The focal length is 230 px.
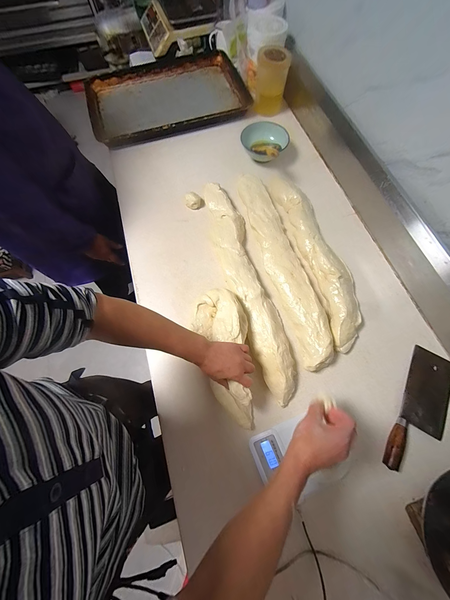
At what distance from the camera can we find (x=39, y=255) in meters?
0.682

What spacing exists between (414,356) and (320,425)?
15.55 inches

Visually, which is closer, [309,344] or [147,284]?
[309,344]

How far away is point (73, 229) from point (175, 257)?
0.295 metres

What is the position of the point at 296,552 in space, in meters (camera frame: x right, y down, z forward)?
(0.143, 0.504, 0.454)

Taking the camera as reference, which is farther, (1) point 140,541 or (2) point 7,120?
(1) point 140,541

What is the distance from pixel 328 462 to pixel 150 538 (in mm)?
1023

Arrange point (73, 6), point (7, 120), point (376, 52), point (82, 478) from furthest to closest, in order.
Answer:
1. point (73, 6)
2. point (376, 52)
3. point (7, 120)
4. point (82, 478)

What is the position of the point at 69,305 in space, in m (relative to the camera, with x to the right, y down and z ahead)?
(-0.187, 0.007, 0.274)

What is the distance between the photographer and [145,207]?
0.777m

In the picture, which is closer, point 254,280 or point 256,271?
point 254,280

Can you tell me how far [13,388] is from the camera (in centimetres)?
19.9

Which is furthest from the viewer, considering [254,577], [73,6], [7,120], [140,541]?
[73,6]

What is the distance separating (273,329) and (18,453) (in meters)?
0.481

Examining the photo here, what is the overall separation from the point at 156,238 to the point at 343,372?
0.659 metres

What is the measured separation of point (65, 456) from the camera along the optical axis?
198 millimetres

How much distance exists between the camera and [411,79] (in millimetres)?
545

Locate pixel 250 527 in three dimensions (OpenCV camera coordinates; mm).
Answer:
(32, 284, 283)

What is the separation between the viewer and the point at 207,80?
3.384ft

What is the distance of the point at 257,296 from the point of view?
592 mm

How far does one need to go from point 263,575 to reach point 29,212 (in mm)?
779

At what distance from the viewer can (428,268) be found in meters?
0.566

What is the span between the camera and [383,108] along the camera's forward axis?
0.616 metres
